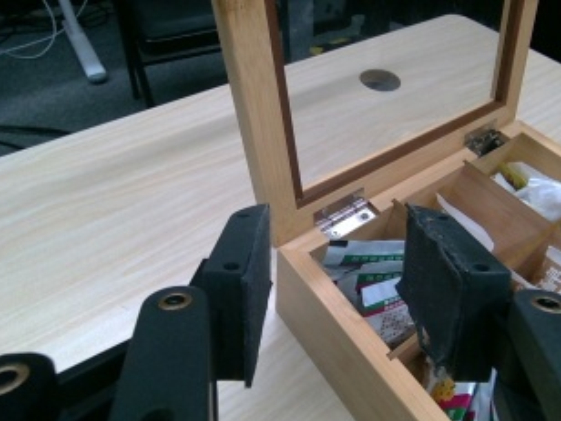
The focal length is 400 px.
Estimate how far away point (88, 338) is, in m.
0.252
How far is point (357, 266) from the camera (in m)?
0.210
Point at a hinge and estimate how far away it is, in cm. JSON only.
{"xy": [350, 214], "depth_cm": 23.5}
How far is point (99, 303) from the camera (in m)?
0.267
